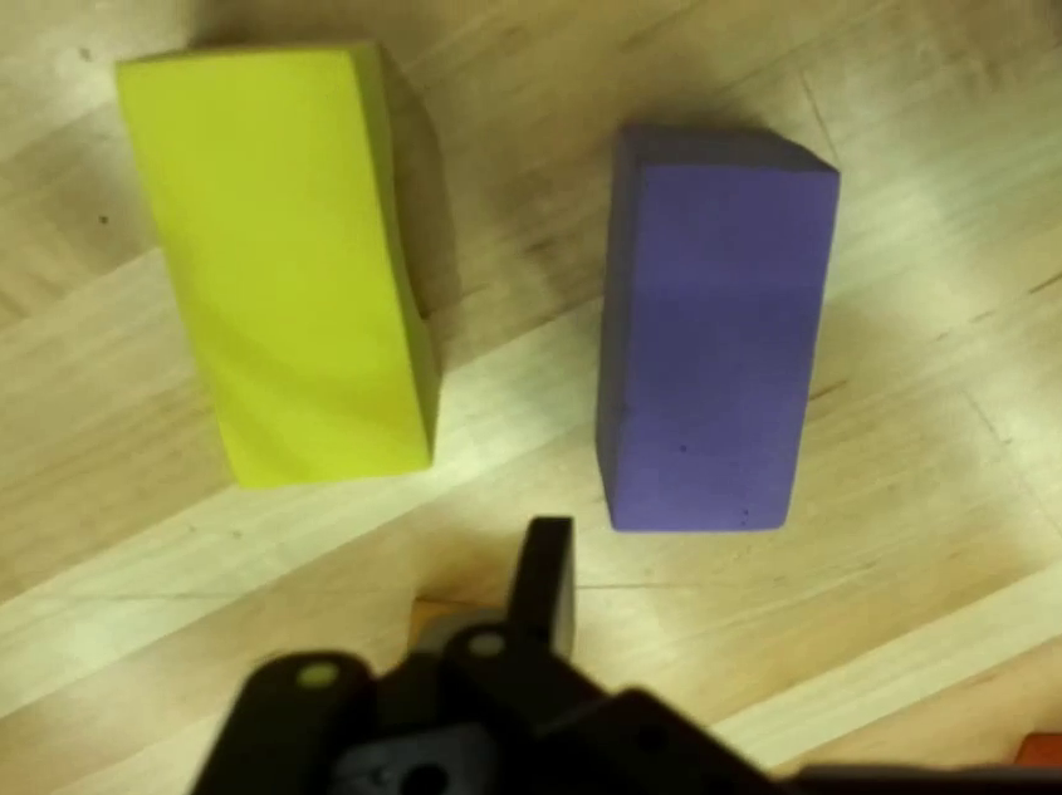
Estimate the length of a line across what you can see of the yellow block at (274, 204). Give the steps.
Actual size: about 7.6 cm
Edges: (251, 48), (317, 482)
Size in pixels = sqrt((317 - 251)^2 + (482 - 48)^2) = 439 px
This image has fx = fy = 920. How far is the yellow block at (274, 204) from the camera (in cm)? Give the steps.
Distance from the camera = focal length * actual size / size in pixels = 920 * 7.6 / 439 = 15.9 cm
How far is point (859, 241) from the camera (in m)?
0.209
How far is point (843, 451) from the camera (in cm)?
23.4
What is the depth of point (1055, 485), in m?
0.249
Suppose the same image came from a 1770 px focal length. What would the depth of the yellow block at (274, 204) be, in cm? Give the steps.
Distance from the camera = focal length * actual size / size in pixels = 1770 * 7.6 / 439 = 30.6 cm
